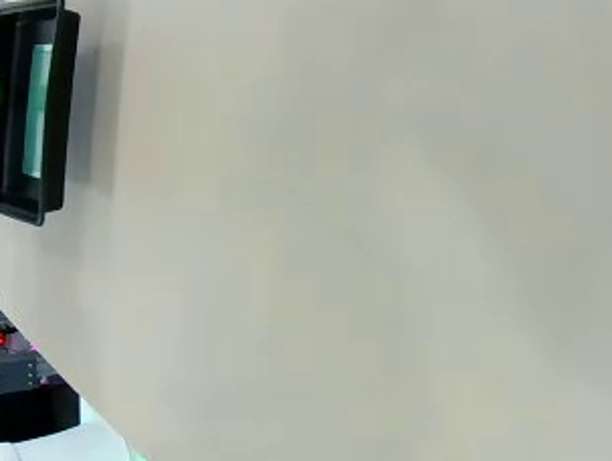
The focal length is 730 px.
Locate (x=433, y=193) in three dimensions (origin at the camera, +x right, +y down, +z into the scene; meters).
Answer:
(0.056, -0.017, 0.319)

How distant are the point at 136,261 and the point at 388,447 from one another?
28.7 centimetres

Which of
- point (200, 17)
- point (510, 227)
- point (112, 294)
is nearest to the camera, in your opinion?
point (510, 227)

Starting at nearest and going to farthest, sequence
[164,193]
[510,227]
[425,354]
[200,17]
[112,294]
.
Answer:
[510,227], [425,354], [200,17], [164,193], [112,294]

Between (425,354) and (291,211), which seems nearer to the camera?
(425,354)

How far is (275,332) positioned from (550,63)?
0.224 m

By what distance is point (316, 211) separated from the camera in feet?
1.260

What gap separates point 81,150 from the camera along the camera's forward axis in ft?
2.114

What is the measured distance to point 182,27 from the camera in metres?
0.494

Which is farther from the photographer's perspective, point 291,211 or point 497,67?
point 291,211

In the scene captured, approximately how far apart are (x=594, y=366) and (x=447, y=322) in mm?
76

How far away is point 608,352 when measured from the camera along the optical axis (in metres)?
0.252

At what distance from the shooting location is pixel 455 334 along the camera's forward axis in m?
0.311

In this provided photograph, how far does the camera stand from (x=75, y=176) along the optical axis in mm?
659

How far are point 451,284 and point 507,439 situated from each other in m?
0.072

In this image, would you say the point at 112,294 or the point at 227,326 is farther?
the point at 112,294

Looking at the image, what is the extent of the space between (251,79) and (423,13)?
137 millimetres

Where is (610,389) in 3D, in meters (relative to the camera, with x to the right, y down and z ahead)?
(0.114, 0.059, 0.251)

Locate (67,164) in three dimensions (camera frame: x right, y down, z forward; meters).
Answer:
(-0.230, -0.065, 0.673)

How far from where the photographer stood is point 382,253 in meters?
0.346

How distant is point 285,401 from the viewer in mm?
412

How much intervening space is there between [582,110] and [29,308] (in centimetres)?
69.5

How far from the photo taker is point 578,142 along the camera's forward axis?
0.856 feet
